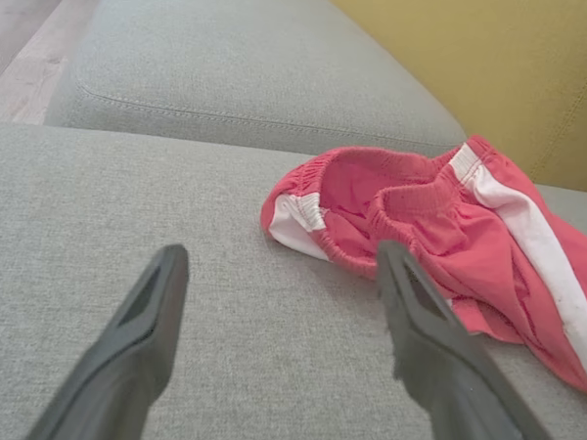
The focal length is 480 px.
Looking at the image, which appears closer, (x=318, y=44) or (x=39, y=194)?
(x=39, y=194)

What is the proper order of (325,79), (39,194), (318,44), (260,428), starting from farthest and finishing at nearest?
(318,44), (325,79), (39,194), (260,428)

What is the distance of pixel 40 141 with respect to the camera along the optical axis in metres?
0.344

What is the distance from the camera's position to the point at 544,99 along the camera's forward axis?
0.619 metres

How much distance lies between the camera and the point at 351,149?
0.877ft

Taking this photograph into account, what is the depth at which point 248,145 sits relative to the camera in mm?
556

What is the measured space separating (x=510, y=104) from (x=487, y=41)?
0.399 feet

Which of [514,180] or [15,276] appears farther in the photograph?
[514,180]

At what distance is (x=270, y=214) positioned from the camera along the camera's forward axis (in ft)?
0.894

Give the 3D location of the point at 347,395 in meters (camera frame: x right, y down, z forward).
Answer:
(0.024, 0.077, 0.210)

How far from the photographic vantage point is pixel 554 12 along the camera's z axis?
610mm

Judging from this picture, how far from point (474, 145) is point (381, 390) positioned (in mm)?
173

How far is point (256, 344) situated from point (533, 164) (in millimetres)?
557

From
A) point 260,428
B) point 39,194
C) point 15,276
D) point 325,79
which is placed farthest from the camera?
point 325,79

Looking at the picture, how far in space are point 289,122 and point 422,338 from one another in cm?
50.5

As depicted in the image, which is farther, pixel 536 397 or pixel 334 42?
pixel 334 42

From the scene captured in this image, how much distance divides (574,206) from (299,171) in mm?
333

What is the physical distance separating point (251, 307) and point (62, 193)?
0.139 meters

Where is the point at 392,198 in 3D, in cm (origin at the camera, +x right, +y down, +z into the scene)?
(5.4, -1.1, 26.1)

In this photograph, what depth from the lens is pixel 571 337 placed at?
0.230 metres

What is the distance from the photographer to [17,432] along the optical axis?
16.5 centimetres

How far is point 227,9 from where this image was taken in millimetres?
786

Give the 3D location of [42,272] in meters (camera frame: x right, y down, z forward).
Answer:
(-0.121, 0.025, 0.225)
